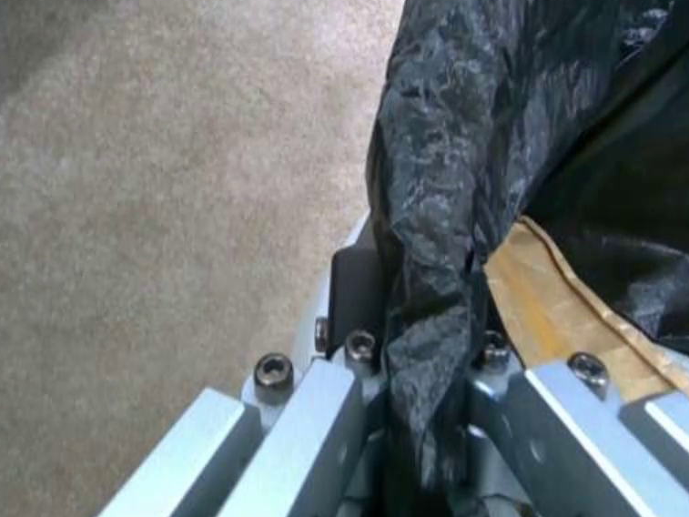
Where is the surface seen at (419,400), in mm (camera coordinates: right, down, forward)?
(16, 22, 93)

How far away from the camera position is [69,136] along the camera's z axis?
0.462 metres

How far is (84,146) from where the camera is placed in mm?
463

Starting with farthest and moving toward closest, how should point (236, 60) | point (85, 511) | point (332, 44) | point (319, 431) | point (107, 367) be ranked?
point (332, 44) → point (236, 60) → point (107, 367) → point (85, 511) → point (319, 431)

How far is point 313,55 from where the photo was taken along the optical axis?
608mm

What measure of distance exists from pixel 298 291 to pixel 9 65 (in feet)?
1.158

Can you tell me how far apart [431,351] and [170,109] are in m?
0.489

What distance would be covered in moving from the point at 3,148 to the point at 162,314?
0.201m

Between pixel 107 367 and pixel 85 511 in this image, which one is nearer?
pixel 85 511

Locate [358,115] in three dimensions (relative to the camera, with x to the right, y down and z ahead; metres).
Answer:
(0.019, -0.145, 0.593)

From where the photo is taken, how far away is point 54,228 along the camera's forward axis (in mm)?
425

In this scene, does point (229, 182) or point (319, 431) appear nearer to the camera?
point (319, 431)

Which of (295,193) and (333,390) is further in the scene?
(295,193)

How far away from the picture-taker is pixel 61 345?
39.3 cm

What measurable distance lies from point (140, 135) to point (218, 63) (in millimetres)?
126

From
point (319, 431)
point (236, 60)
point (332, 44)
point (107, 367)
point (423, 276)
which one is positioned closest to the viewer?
point (319, 431)

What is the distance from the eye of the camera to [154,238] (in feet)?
1.480

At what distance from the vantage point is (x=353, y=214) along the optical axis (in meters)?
0.535

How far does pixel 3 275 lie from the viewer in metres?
0.398

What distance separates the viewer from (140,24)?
1.776 ft

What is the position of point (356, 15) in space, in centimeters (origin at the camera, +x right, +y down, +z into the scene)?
(1.8, -27.7, 66.5)

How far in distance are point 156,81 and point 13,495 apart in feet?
1.110

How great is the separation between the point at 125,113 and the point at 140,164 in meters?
0.054
